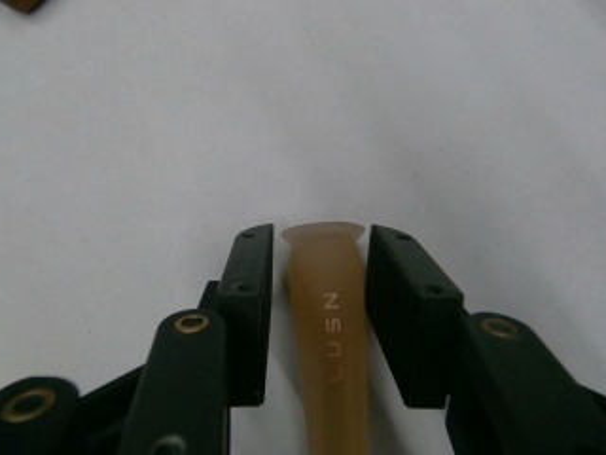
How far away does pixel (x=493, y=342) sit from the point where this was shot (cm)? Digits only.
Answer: 6.4
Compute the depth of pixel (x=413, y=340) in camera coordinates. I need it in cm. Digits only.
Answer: 7.0
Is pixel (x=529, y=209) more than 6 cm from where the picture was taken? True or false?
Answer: true
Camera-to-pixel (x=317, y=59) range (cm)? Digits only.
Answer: 12.9
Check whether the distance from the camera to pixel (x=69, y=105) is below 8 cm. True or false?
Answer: false
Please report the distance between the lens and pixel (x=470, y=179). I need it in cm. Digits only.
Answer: 11.8
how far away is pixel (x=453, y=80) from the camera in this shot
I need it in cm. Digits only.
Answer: 12.7
